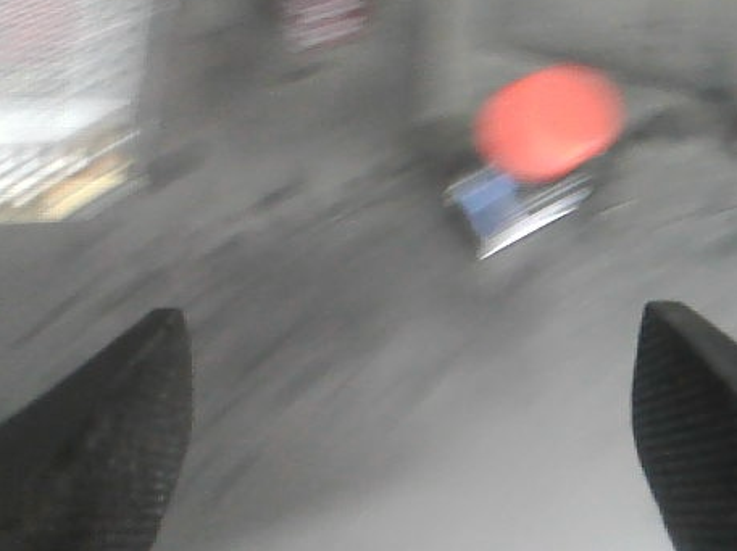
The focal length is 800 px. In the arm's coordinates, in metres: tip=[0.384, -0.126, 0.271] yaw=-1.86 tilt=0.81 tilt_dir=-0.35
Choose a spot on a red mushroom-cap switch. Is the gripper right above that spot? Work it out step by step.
Red mushroom-cap switch: pixel (553, 118)
Going straight down, the gripper lands at: (373, 457)
Offset right in the picture ≈ 0.058 m
Offset up in the picture ≈ 0.105 m
Picture right, in the arm's axes = (cos(yaw), sin(yaw)) = (cos(-1.86), sin(-1.86)) = (-0.285, -0.958)
Picture up, in the arm's axes = (-sin(yaw), cos(yaw)) = (0.958, -0.285)
Move = offset right · picture right + offset up · picture up = 0.058 · (-0.285, -0.958) + 0.105 · (0.958, -0.285) = (0.084, -0.085) m
New position = tip + move = (0.384, -0.126) + (0.084, -0.085) = (0.468, -0.211) m
Length of the move = √(0.084² + (-0.085)²) = 0.120 m
Lined up (within 0.02 m)? 0.120 ≥ 0.02, so no
